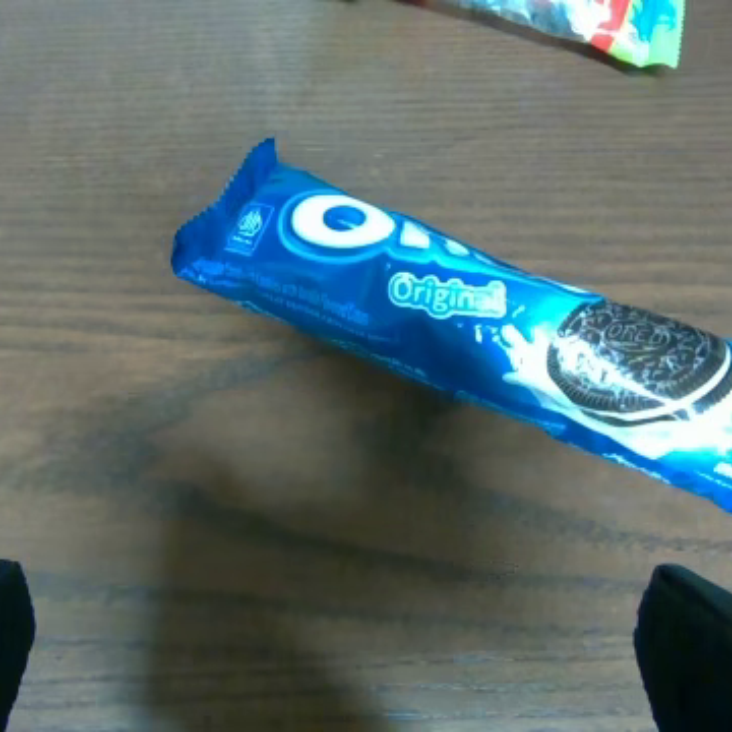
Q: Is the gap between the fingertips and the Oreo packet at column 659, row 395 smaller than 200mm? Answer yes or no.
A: yes
